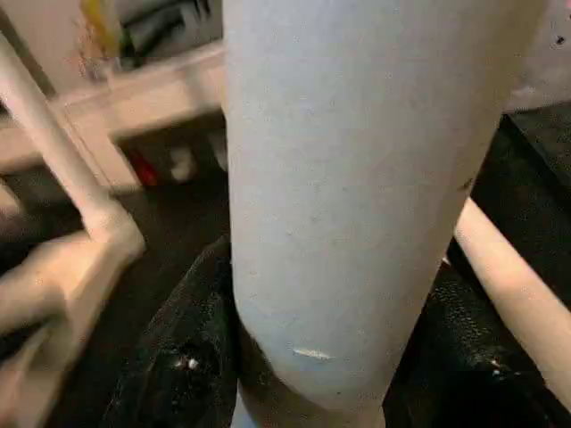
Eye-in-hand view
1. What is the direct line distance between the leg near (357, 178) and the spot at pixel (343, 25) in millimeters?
19 millimetres
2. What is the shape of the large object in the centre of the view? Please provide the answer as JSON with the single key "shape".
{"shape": "cylindrical"}
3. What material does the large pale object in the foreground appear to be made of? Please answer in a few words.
Apparently plastic
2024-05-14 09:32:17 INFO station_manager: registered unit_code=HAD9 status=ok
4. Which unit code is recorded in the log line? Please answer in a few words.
HAD9
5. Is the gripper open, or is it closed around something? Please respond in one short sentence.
The gripper appears to be closed around an object.
